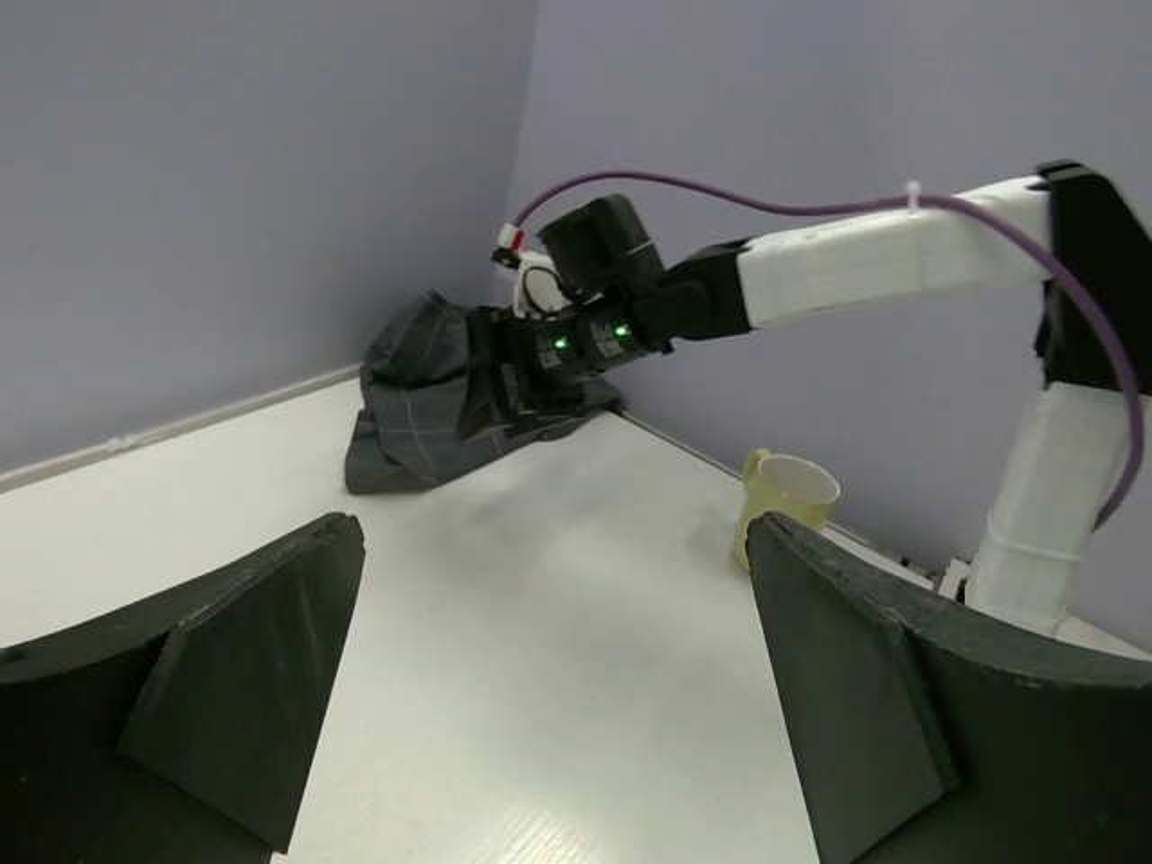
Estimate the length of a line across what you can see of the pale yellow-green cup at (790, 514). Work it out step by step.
True size ≈ 8.0 cm
Edges: (744, 508), (827, 520)
Apparent size = √((827 − 744)² + (520 − 508)²) = 84 px
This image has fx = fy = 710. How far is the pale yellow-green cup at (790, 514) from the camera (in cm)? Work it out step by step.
Depth = focal length × true size ÷ apparent size = 710 × 8.0 ÷ 84 = 67.6 cm
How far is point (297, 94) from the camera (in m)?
0.69
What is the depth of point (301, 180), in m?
0.73
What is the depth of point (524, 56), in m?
0.90
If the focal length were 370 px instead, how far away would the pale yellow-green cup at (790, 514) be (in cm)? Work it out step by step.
Depth = focal length × true size ÷ apparent size = 370 × 8.0 ÷ 84 = 35.2 cm
